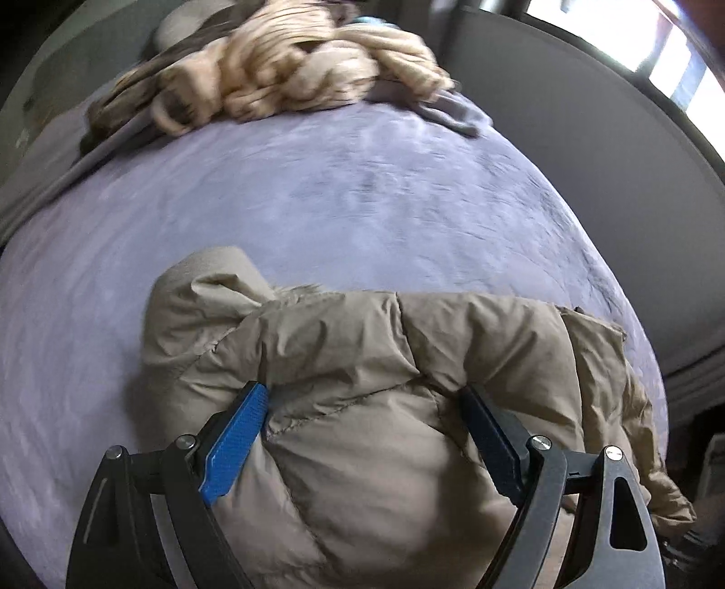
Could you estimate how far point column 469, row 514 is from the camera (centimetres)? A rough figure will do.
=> The camera is 8 cm from point column 469, row 514.
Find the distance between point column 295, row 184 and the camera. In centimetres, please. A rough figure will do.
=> Estimated at 31 cm.
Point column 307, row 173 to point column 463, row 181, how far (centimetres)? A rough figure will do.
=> Close to 22 cm.
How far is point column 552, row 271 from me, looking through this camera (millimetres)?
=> Its depth is about 303 mm.
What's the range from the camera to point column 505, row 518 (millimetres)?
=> 76 mm from the camera.
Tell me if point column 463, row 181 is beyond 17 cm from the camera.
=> yes
